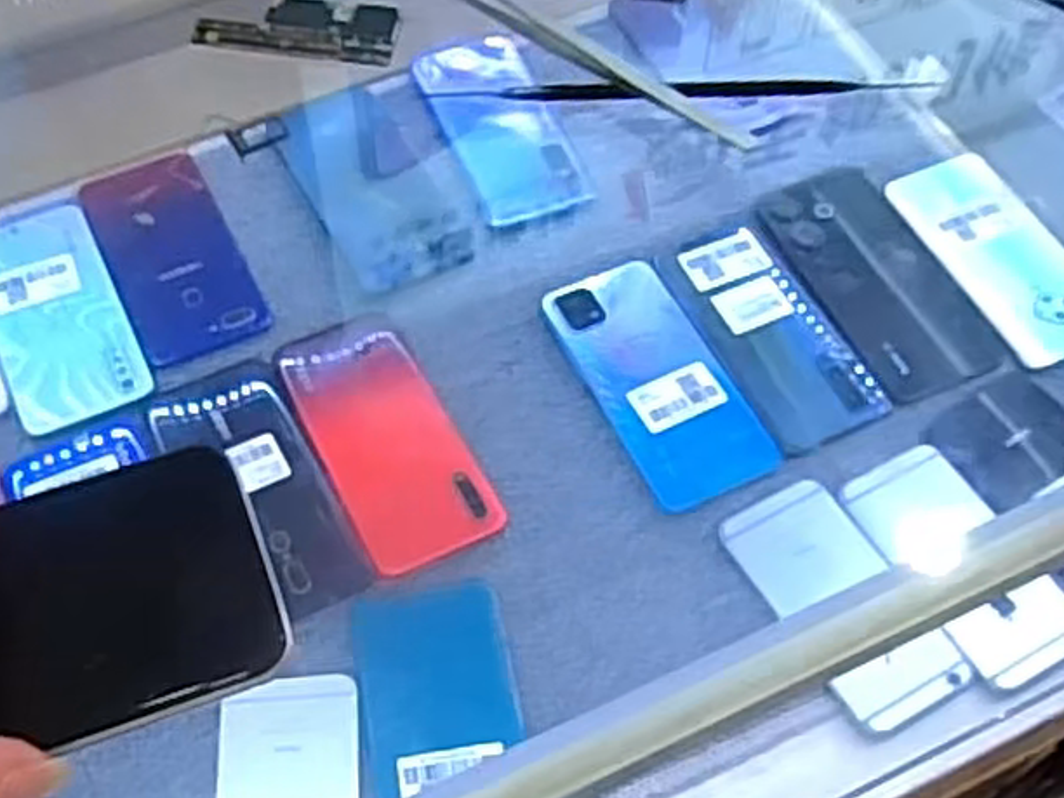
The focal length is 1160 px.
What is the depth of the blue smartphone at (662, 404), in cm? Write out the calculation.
Edges: (595, 276), (731, 493)
Actual size across the view ≈ 14.5 cm
Apparent size = √((731 - 595)² + (493 - 276)²) = 256 px
Depth = focal length · actual size / apparent size = 1160 · 14.5 / 256 = 65.7 cm
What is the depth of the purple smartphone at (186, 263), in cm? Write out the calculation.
Edges: (133, 166), (215, 354)
Actual size across the view ≈ 12.3 cm
Apparent size = √((215 - 133)² + (354 - 166)²) = 205 px
Depth = focal length · actual size / apparent size = 1160 · 12.3 / 205 = 69.6 cm
